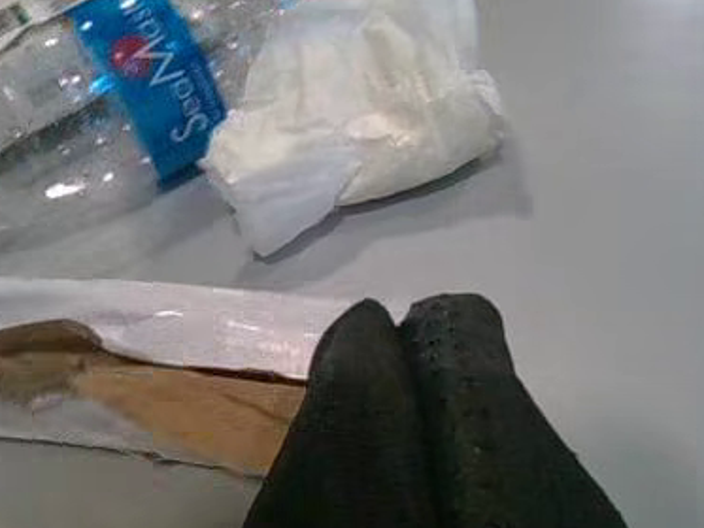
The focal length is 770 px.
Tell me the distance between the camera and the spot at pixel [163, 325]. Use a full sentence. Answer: The picture puts the spot at pixel [163, 325] at a depth of 0.137 m.
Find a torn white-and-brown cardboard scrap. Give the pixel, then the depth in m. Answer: [125, 364], 0.139 m
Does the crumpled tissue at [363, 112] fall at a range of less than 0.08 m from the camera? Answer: no
